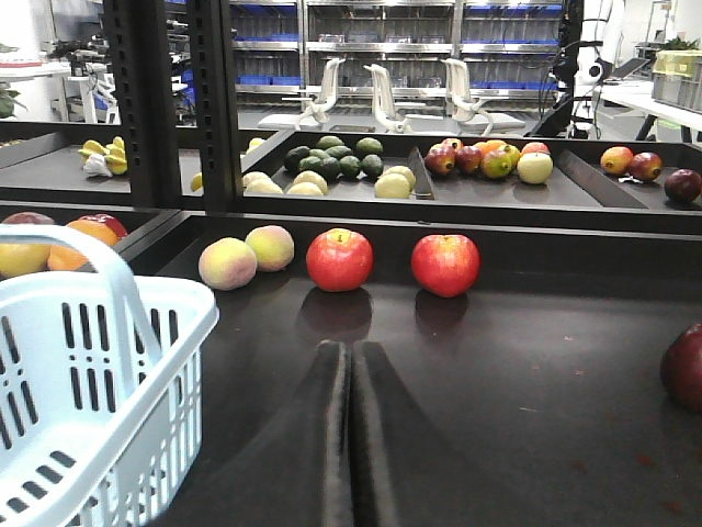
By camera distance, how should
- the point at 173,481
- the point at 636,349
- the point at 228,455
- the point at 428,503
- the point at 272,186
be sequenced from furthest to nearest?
the point at 272,186
the point at 636,349
the point at 228,455
the point at 173,481
the point at 428,503

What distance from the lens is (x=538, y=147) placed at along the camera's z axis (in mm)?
1487

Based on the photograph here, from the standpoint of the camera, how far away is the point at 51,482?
0.45 meters

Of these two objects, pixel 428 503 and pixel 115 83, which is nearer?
pixel 428 503

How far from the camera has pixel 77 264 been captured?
781 millimetres

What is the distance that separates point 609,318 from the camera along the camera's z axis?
73.4cm

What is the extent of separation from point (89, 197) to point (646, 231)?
1013 millimetres

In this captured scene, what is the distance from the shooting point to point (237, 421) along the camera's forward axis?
0.53m

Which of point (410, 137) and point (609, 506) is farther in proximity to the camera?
point (410, 137)

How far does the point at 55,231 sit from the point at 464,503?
30.0 cm

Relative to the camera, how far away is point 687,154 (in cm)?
150.3

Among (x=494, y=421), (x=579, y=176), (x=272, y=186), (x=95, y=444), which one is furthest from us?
(x=579, y=176)

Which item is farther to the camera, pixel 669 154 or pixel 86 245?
pixel 669 154

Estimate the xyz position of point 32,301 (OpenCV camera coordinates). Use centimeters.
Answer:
(-27.1, 4.7, 47.5)

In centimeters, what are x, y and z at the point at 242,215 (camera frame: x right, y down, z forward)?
(-17.5, -5.2, 91.4)

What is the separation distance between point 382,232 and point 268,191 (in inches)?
11.51

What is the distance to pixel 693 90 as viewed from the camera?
2177 millimetres

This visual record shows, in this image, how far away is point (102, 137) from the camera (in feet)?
5.72

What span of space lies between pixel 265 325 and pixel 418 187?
64.6 centimetres

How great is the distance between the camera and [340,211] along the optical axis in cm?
99.0

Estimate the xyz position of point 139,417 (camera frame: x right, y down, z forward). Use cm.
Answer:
(-12.1, 10.0, 32.1)

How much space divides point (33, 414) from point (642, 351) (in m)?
0.65
